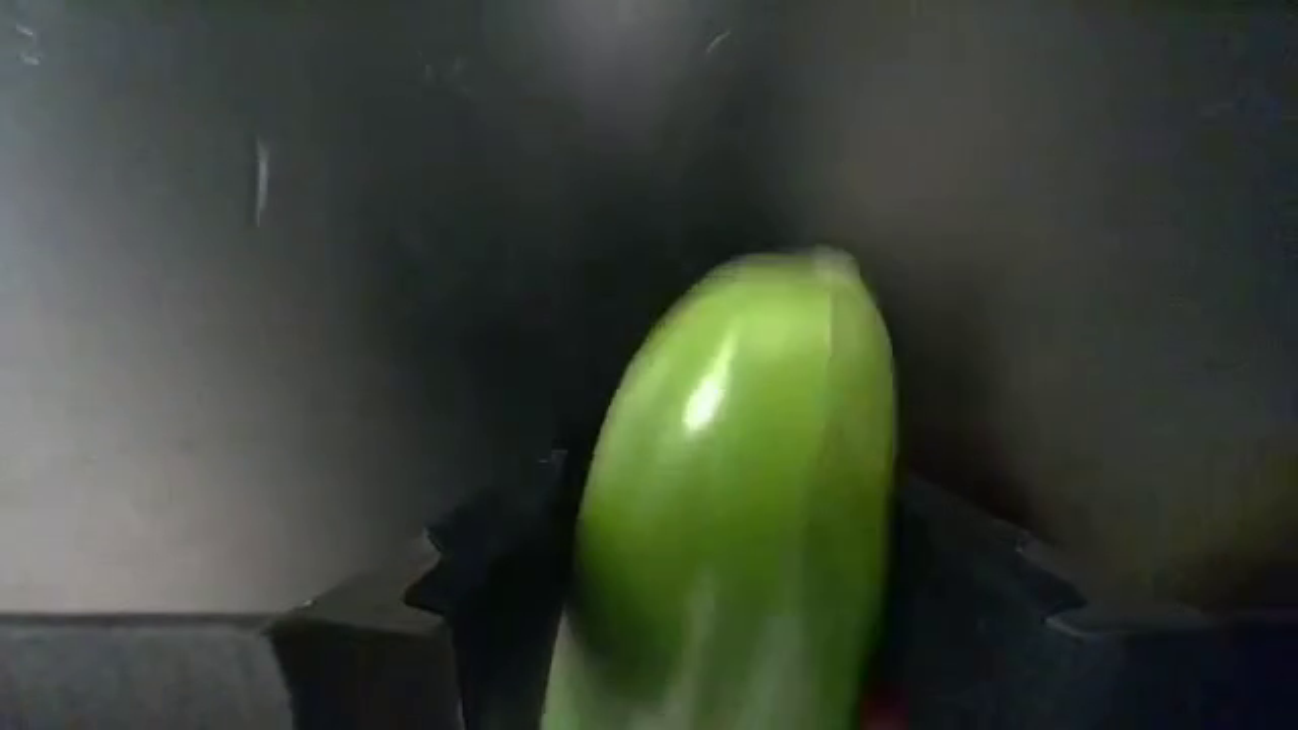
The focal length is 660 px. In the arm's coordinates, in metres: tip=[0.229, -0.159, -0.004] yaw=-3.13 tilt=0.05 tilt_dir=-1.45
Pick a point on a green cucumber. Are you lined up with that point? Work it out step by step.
Green cucumber: at (741, 487)
Going straight down, the gripper lands at: (713, 484)
Gap right in the image ≈ 0.000 m
Gap up in the image ≈ 0.014 m
Image right, in the arm's axes = (cos(yaw), sin(yaw)) = (cos(-3.13), sin(-3.13)) = (-1.000, -0.012)
Image up, in the arm's axes = (-sin(yaw), cos(yaw)) = (0.012, -1.000)
Move = gap right × image right + gap up × image up = 0.000 × (-1.000, -0.012) + 0.014 × (0.012, -1.000) = (0.000, -0.014) m
New position = tip + move = (0.229, -0.159) + (0.000, -0.014) = (0.229, -0.173) m
Distance to move = √(0.000² + (-0.014)²) = 0.014 m
Lined up (within 0.02 m)? 0.014 < 0.02, so yes
